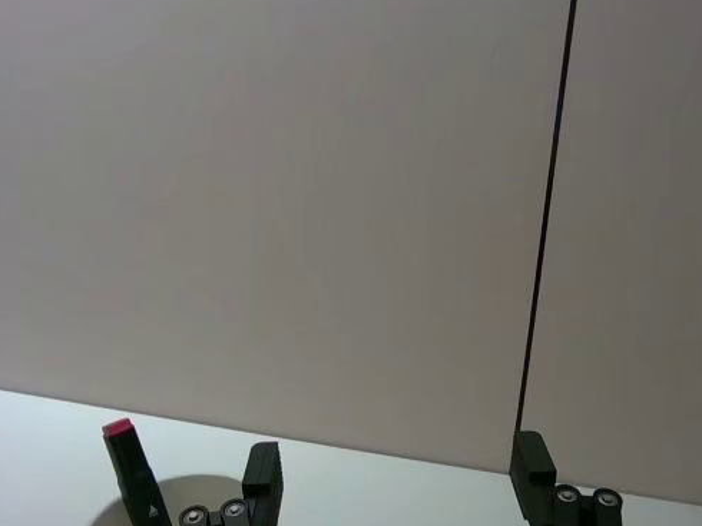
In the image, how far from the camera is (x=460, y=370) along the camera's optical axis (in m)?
0.480

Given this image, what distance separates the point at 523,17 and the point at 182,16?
0.260m

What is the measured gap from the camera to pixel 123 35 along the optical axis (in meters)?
0.472

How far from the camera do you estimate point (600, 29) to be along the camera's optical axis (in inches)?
15.05

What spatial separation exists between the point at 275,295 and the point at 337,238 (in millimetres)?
80

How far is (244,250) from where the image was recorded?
0.499m

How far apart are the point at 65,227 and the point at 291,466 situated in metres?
0.303

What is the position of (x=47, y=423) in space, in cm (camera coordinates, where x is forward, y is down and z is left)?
(54.7, 15.4, 28.9)

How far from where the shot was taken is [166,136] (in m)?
0.488

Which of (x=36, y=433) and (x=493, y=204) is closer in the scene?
(x=493, y=204)

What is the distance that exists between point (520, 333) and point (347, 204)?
0.583ft

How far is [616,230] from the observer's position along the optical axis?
0.414 meters

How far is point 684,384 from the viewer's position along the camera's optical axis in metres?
0.431

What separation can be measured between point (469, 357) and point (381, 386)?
0.276 feet

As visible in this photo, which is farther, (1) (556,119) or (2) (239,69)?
(2) (239,69)

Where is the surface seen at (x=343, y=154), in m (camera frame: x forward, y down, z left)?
(0.454, -0.086, 0.006)

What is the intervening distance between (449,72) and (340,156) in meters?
0.105

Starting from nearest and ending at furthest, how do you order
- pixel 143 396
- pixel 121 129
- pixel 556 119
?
pixel 556 119 → pixel 121 129 → pixel 143 396

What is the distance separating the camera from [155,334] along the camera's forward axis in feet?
1.792

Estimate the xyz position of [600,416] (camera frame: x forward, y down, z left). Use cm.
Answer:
(45.7, 12.9, -21.1)

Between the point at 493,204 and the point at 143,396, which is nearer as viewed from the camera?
the point at 493,204

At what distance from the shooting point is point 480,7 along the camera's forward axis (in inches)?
15.74

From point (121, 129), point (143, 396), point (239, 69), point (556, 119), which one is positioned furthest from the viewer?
point (143, 396)
